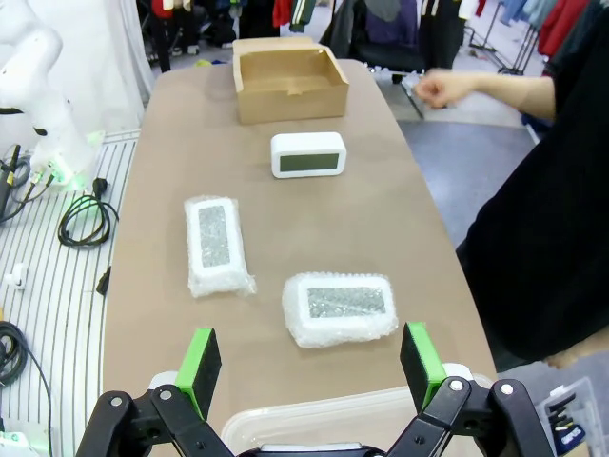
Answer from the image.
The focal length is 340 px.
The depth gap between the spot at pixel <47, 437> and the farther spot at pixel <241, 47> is 0.35 m.
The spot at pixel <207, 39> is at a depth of 2.71 m.
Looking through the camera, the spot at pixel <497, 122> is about 2.46 m away.
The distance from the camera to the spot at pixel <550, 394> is 1.25 m.
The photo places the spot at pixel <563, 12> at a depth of 1.73 m.
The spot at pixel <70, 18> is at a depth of 1.21 m.
